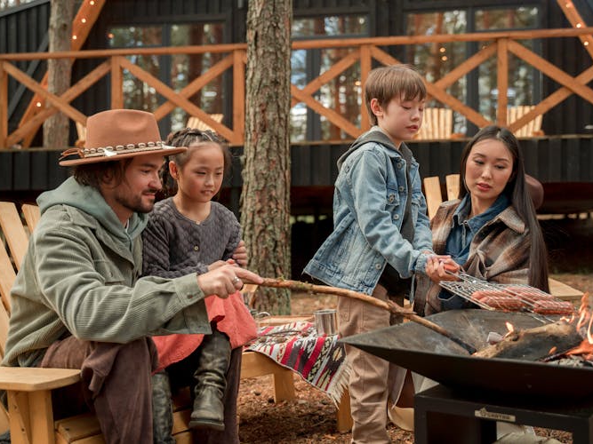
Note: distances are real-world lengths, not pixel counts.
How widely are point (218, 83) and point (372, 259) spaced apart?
957cm

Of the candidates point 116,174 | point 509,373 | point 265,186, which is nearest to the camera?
point 509,373

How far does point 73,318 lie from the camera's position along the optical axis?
2.33 m

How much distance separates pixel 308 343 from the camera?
3677mm

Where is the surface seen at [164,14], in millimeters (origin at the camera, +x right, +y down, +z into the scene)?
(-2115, -3316, 12204)

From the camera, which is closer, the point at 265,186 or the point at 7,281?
the point at 7,281

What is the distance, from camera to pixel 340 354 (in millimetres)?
3694

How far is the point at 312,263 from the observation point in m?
3.37

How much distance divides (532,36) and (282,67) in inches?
148

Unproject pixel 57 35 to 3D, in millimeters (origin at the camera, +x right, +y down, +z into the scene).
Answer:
(-3299, -2570, 10569)

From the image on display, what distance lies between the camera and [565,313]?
2.85 metres

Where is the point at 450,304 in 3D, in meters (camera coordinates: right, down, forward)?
(0.68, 0.36, 3.36)

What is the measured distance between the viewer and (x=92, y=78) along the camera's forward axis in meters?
8.86

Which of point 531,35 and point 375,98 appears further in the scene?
point 531,35

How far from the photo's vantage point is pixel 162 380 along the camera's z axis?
9.09 feet

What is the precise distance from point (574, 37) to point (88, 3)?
7219 mm

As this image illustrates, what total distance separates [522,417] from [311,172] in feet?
21.1

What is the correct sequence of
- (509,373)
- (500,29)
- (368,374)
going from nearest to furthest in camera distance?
(509,373)
(368,374)
(500,29)

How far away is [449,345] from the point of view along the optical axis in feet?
8.70

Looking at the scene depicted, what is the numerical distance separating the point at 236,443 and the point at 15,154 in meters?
7.10

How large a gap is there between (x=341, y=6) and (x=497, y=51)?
3.98 meters

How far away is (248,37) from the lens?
605 centimetres

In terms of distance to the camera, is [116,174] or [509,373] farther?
[116,174]
